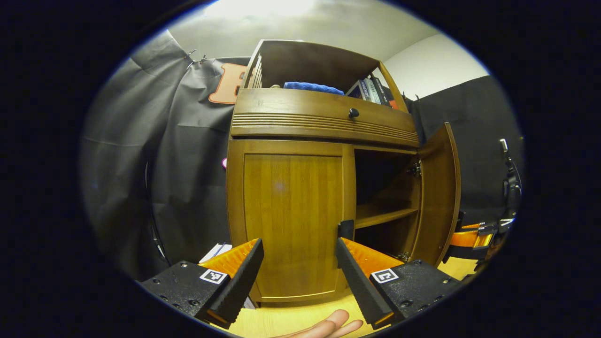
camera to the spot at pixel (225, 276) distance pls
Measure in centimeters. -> 6.3
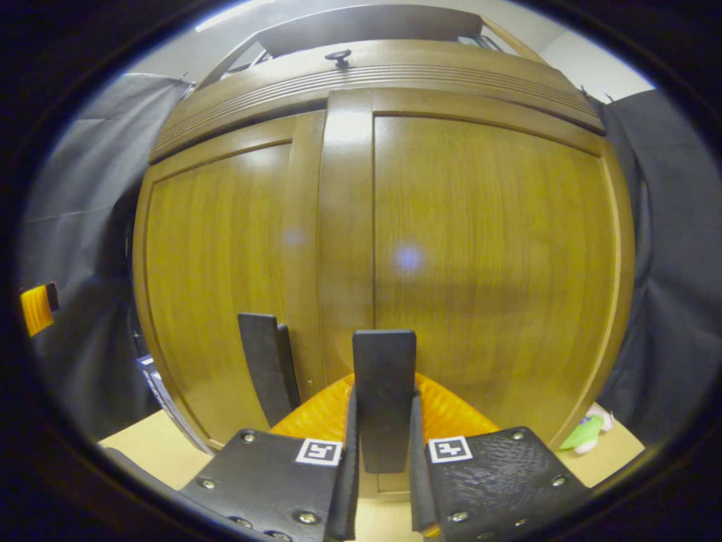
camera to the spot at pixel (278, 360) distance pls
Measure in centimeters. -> 14.7
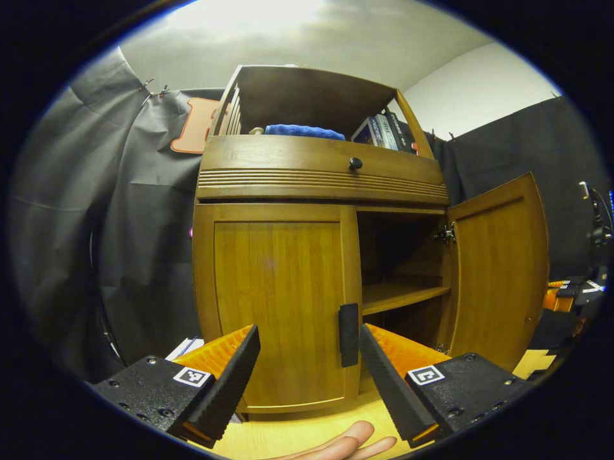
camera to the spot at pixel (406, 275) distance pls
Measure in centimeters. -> 58.1
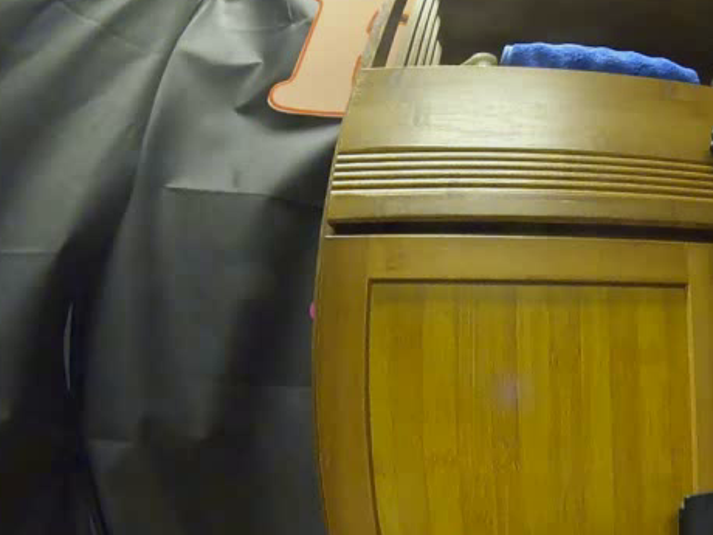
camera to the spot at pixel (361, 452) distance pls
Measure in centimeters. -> 27.7
